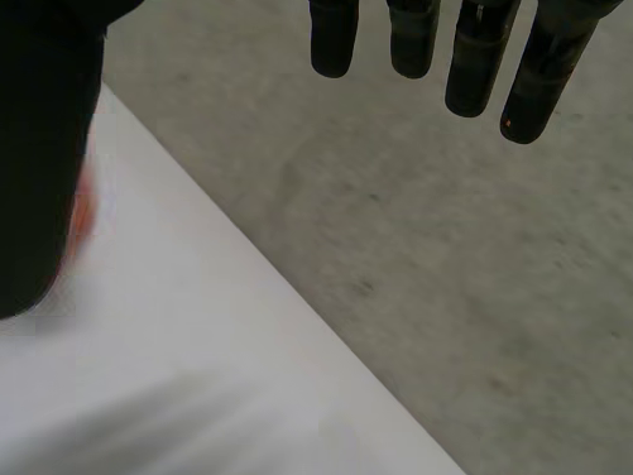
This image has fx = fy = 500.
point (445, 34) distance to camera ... 64.4 cm
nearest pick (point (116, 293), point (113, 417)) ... point (113, 417)
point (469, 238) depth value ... 62.7 cm
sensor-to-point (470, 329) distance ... 62.3 cm
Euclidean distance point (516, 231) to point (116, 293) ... 46.5 cm
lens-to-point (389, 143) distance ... 66.4 cm
